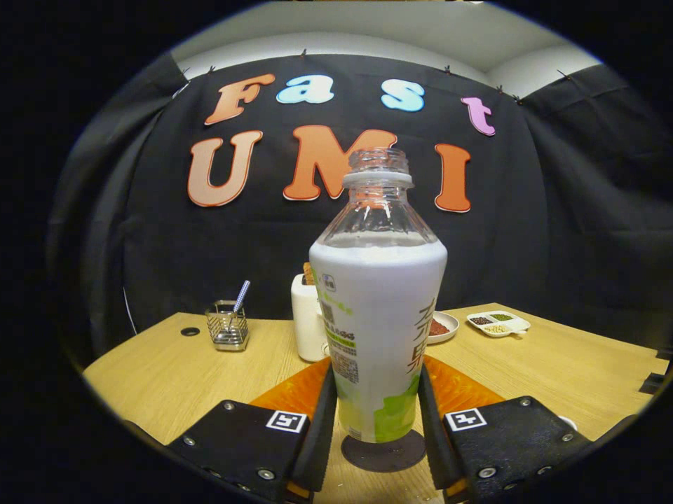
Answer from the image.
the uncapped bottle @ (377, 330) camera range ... 8.3 cm
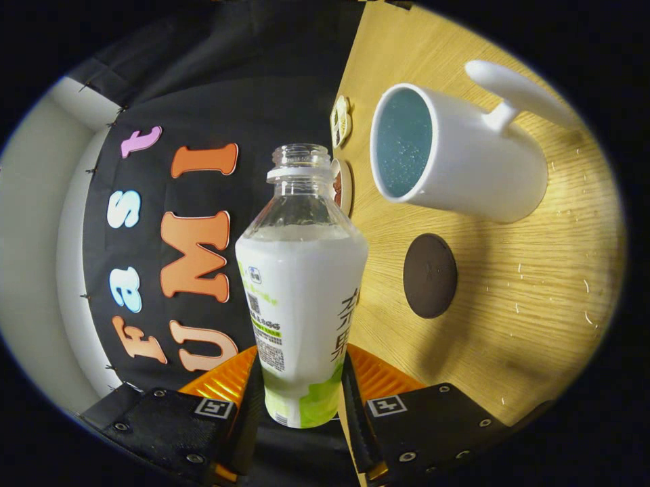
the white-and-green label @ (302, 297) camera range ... 8.1 cm
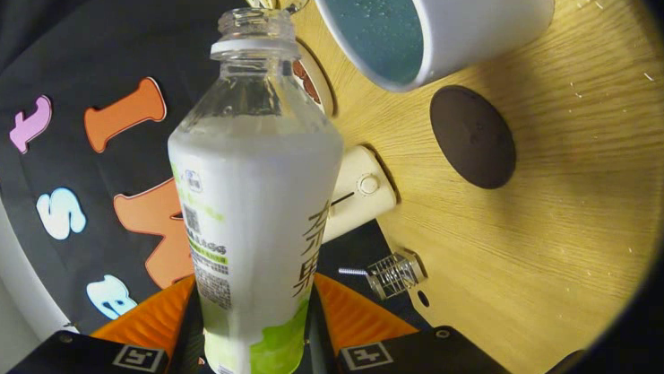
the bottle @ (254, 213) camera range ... 8.2 cm
